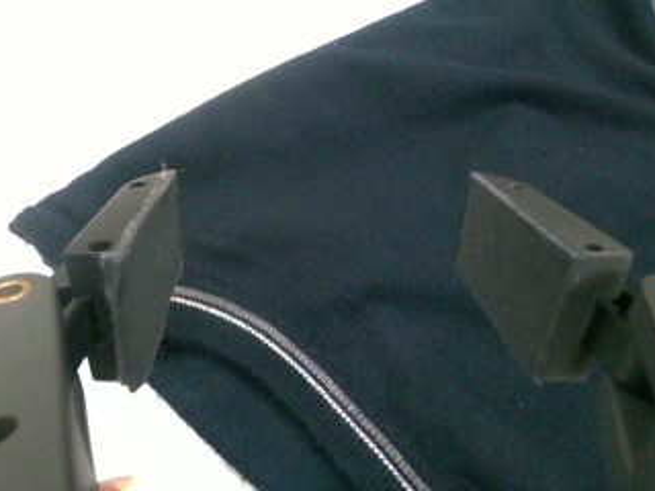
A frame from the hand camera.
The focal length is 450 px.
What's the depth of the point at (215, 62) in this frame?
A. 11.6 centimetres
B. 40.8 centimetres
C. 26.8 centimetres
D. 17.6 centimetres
C

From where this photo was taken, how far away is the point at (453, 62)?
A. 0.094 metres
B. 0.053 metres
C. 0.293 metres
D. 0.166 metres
C

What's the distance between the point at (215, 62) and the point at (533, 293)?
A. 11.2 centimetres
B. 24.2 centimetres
B

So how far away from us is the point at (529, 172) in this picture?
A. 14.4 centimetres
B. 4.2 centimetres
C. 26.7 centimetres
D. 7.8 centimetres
C

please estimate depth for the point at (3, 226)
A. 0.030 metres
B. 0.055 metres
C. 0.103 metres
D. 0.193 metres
D

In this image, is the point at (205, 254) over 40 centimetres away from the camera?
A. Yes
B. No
B

